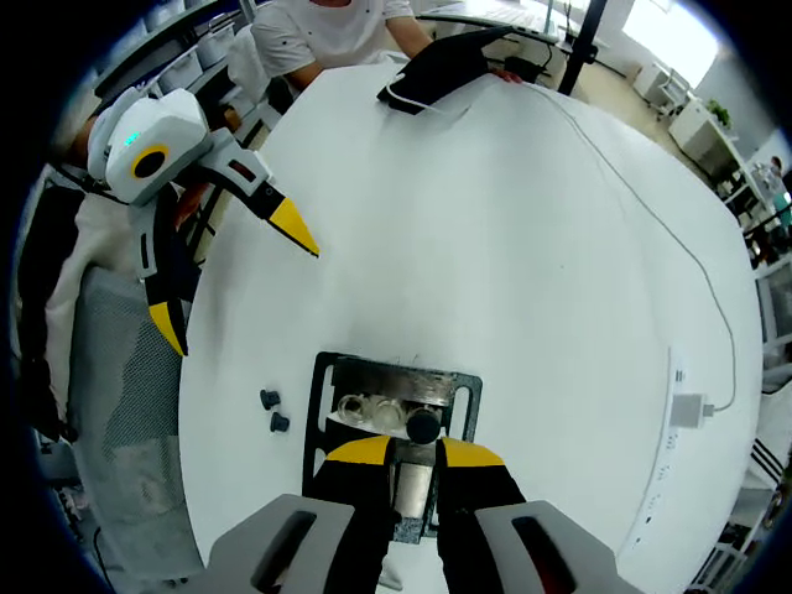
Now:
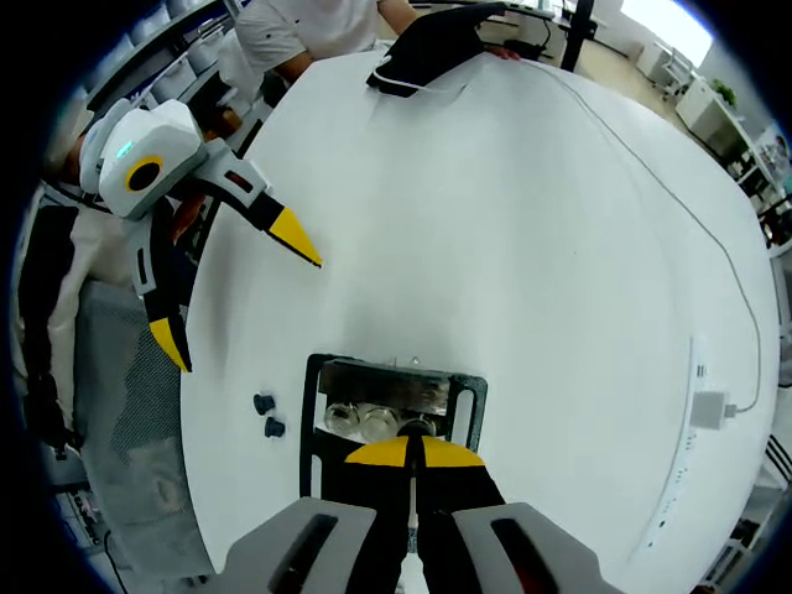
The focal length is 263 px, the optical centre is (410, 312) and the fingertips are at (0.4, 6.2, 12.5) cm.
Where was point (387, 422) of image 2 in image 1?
[396, 413]
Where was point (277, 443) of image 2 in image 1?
[281, 438]
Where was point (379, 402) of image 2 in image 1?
[387, 394]
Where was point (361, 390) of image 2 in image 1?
[373, 381]
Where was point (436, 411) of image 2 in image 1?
[439, 402]
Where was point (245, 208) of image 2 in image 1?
[247, 196]
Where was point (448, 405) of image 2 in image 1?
[448, 399]
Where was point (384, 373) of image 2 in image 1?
[391, 367]
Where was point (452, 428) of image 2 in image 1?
[450, 422]
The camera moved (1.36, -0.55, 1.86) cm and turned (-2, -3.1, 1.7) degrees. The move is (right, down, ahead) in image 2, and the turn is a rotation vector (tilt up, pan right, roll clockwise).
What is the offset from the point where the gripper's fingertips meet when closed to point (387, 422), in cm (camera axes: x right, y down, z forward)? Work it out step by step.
Same point in image 1: (396, 413)
Lens distortion: small
Corrected for the turn = (396, 413) rotated by (2, 3.1, -1.7) degrees = (413, 403)
Disparity in x = 413 - 387 = 26 px
Pixels from centre = 413 - 410 = 3 px
Depth = (focal length × move right - pixels from centre × move ahead) / disparity = (263 × 1.36 - 3 × 1.86) / 26 = (357.68 - 5.58) / 26 = 352.1 / 26 = 13.5 cm
Right of the camera ≈ -1.2 cm
Down from the camera ≈ 6.0 cm
From the fingertips = (right, down, depth) - fingertips = (-1.2, 6.0, 13.5) - (0.4, 6.2, 12.5) = (-1.6, -0.2, 1.0) cm
Between the fingers? maybe
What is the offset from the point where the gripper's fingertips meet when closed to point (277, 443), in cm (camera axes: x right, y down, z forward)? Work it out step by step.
Same point in image 1: (281, 438)
Lens distortion: too large to triangulate
Depth by eye ≈ 18.9 cm
Right of the camera ≈ -11.7 cm
Down from the camera ≈ 11.5 cm
From the fingertips = (right, down, depth) - fingertips = (-11.7, 11.5, 18.9) - (0.4, 6.2, 12.5) = (-12.1, 5.3, 6.4) cm
Between the fingers? no
